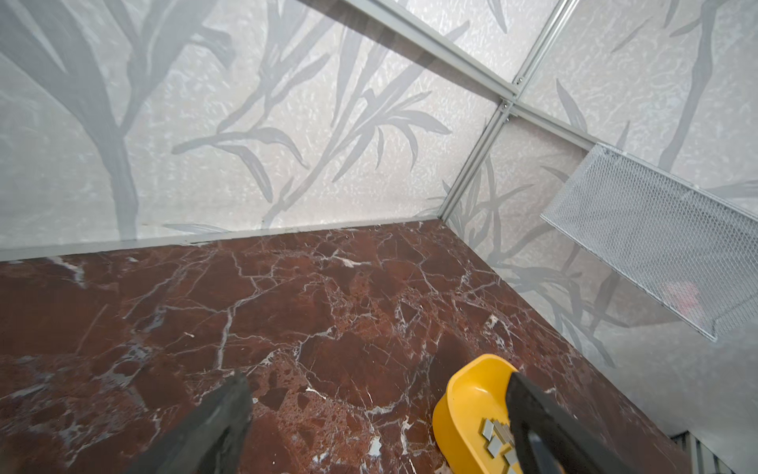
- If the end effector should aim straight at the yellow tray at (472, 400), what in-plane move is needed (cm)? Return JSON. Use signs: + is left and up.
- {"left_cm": -14.8, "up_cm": -30.5}
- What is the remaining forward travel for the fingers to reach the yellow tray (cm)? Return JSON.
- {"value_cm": 19.5}
